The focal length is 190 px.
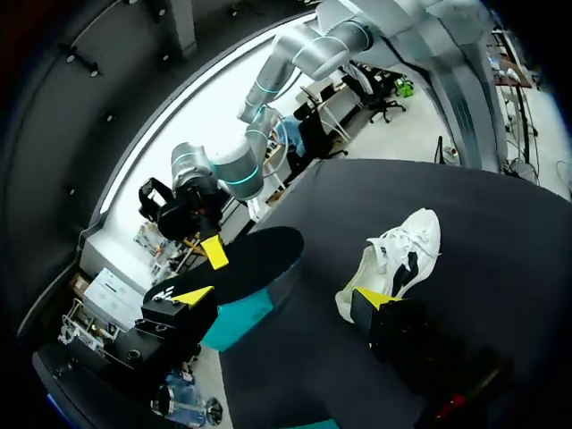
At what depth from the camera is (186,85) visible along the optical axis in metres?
2.13

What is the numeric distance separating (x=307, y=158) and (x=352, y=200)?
2.06 meters

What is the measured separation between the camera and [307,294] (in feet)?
1.65

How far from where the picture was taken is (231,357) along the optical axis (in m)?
0.51

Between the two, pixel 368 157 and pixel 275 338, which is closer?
pixel 275 338

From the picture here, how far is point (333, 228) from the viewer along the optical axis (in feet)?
2.01

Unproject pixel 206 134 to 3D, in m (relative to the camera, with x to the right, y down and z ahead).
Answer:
(-1.339, -1.445, 2.796)

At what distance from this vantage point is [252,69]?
2.67 meters

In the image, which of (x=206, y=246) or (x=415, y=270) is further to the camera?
(x=415, y=270)

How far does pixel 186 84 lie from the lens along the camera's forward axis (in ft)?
6.97

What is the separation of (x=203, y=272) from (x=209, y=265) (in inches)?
0.48

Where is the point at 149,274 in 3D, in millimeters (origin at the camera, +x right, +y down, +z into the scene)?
(-2629, 1085, 2884)

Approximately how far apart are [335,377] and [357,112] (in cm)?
451.8

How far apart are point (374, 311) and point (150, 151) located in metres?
3.65

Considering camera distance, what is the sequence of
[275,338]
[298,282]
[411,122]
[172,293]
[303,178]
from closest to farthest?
[172,293] → [275,338] → [298,282] → [303,178] → [411,122]

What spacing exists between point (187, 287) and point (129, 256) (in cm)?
393.8

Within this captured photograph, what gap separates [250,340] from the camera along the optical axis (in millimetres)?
517

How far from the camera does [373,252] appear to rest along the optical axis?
31.5 cm

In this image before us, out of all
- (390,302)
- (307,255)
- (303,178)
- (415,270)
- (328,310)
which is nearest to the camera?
(390,302)

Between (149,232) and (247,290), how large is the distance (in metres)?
3.70

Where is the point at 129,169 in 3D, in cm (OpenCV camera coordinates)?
(-281.2, -90.3, 247.0)

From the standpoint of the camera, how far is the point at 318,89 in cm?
302.2

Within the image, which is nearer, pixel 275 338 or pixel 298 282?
pixel 275 338
